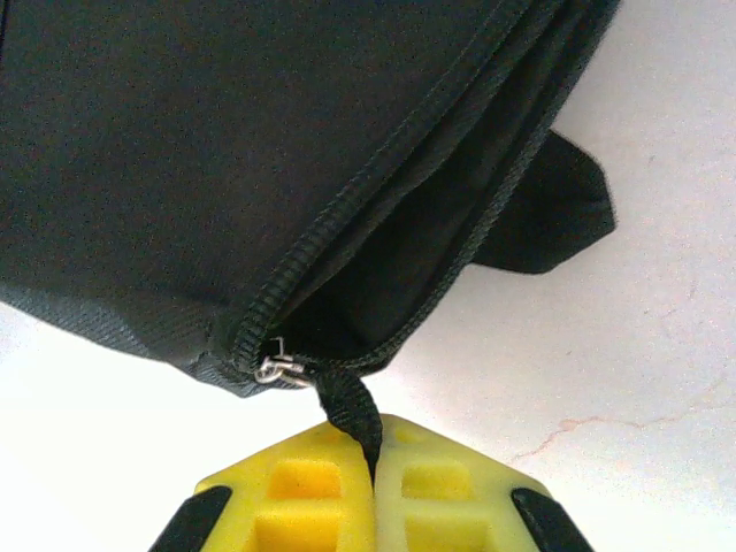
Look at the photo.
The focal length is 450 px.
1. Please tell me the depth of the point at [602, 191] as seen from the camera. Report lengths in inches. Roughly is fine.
5 inches
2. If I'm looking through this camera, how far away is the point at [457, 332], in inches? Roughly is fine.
6 inches
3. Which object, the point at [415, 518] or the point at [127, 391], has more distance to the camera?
the point at [127, 391]
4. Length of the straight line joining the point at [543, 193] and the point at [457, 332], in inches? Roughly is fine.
2 inches
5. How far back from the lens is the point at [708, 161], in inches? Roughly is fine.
5 inches
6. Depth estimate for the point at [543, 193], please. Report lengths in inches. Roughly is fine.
5 inches
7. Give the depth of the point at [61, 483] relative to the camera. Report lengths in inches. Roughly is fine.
10 inches
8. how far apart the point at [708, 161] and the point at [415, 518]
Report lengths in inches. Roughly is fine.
5 inches
